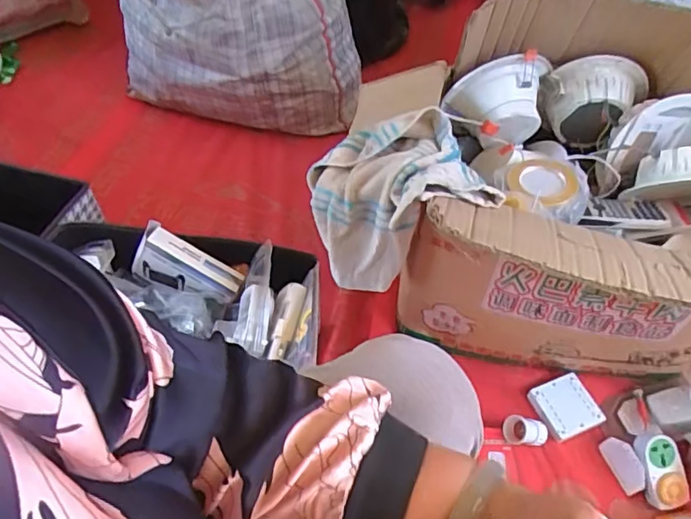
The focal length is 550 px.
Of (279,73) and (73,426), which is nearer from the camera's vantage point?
(73,426)

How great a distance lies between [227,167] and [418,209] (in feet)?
2.229

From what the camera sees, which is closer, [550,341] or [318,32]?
[550,341]

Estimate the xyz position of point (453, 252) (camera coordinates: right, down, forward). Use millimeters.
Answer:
(147, -10, 743)

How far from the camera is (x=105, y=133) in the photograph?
1.379 metres

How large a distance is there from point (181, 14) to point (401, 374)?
1016 mm

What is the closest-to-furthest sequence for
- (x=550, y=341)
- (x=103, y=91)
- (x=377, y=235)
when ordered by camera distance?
(x=377, y=235) → (x=550, y=341) → (x=103, y=91)

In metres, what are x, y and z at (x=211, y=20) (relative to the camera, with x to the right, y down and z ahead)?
(-0.264, -0.471, 1.079)

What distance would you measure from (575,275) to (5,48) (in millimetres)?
1779

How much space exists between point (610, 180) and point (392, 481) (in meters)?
0.668

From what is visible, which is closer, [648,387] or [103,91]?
[648,387]

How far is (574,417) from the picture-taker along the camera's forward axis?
866mm

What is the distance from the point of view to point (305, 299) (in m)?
0.765

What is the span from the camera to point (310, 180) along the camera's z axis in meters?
0.784

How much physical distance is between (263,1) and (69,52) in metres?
0.871

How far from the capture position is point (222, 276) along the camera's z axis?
2.791 feet

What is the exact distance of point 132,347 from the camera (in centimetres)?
27.1

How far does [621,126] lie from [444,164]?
366 millimetres

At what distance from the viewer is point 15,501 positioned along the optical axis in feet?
0.636

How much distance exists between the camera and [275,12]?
110.3cm

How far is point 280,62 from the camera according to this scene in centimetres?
116.9

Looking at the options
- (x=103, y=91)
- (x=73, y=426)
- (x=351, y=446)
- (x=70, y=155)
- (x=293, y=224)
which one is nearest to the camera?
(x=73, y=426)

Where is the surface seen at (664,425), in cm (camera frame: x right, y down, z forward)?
(49.2, 25.6, 84.4)
